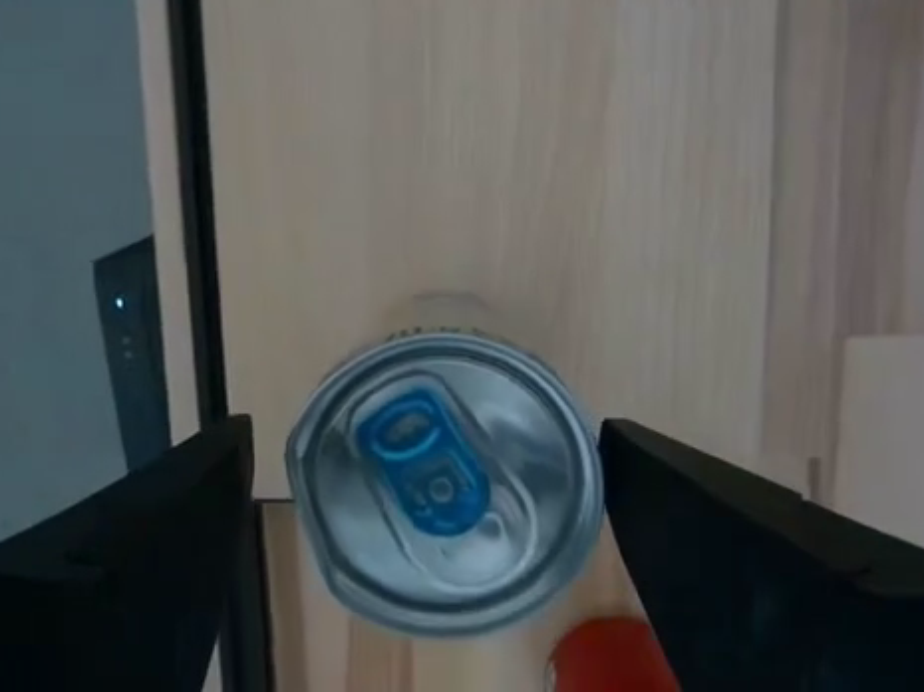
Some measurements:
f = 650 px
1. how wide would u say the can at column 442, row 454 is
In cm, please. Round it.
Roughly 5 cm.
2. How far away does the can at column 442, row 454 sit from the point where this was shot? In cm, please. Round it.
10 cm or so.
